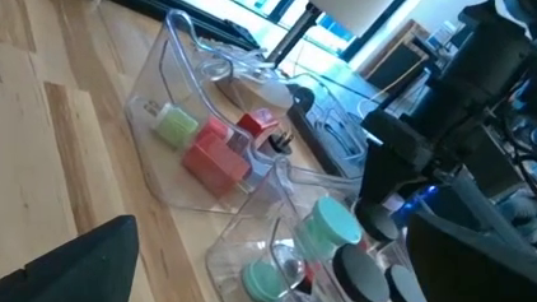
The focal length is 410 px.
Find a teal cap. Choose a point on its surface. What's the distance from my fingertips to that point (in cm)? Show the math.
Where the fingertips would meet: at (282, 228), depth ≈ 10.9 cm
Teal cap: at (340, 227), depth ≈ 30.6 cm
Ahead = object depth − fingertip depth = 30.6 − 10.9 = 19.7 cm
Right of the fingertips ≈ 6.2 cm
Down from the fingertips ≈ 3.3 cm
Distance = √(ahead² + right² + down²) = √(19.7² + 6.2² + 3.3²) = 20.9 cm
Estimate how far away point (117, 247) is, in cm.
9.0
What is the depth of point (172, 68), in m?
0.36
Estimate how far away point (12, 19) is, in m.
0.41
